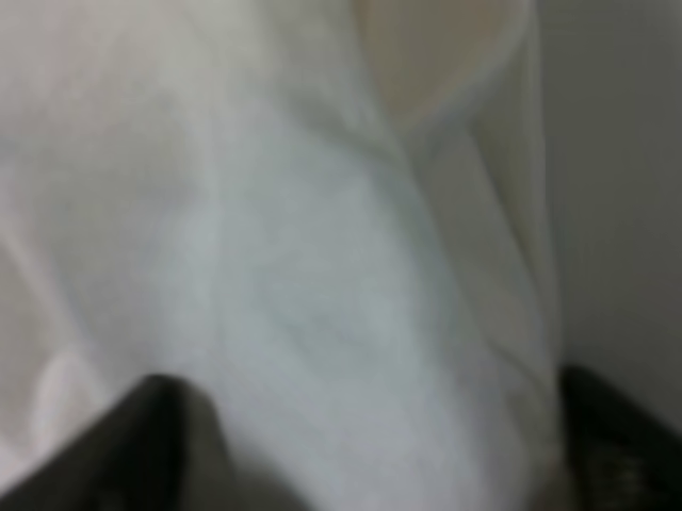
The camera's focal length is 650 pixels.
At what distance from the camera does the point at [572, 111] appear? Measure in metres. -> 0.103 m
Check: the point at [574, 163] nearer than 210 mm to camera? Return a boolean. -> true
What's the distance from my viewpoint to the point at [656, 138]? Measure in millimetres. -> 99 mm
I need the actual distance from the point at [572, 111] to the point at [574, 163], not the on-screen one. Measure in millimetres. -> 8 mm
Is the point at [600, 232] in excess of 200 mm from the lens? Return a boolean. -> false
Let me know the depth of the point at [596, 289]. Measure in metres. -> 0.109 m
